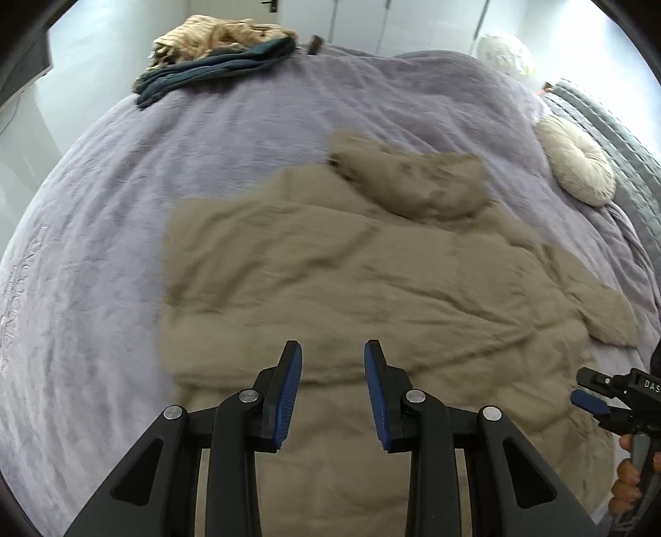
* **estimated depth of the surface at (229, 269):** 7.6 inches
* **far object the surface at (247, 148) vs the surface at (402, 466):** the surface at (247, 148)
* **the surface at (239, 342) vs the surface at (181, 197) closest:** the surface at (239, 342)
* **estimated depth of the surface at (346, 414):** 6.6 inches
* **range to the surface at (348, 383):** 7.2 inches
